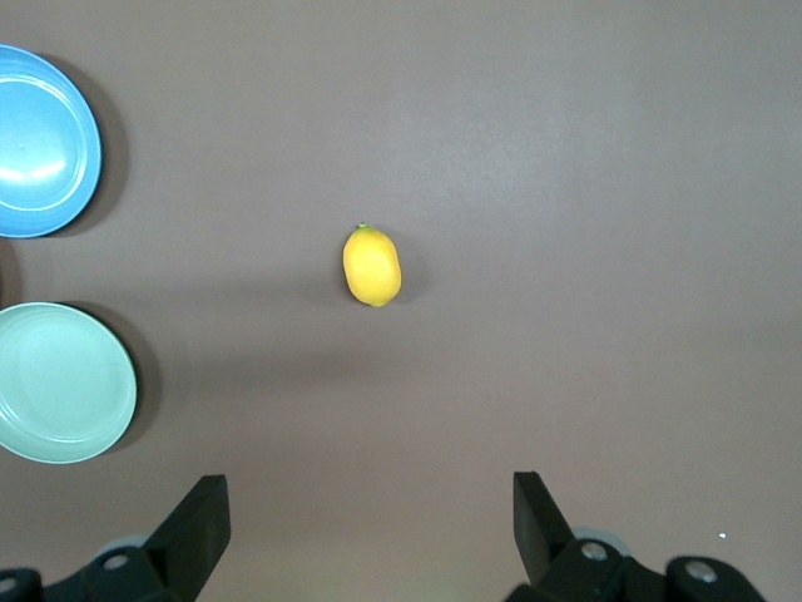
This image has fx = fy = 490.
Length of the lemon (cm)? Leave out the unit.
8.4
Report the depth value at the blue plate at pixel (48, 128). Answer in cm. Leave out the unit.
52.7
Give your best guess for how wide the lemon is. Answer in cm. Leave out the unit.
5.9
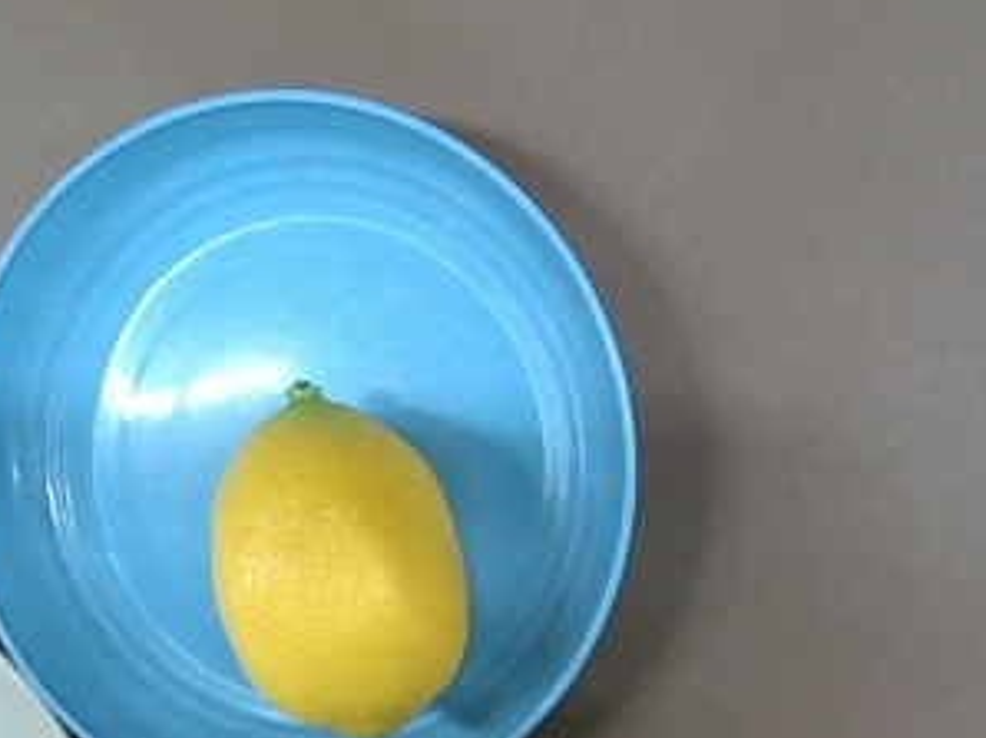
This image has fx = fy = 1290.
Report the depth value at the lemon. Answer in cm. Leave out the unit.
30.7
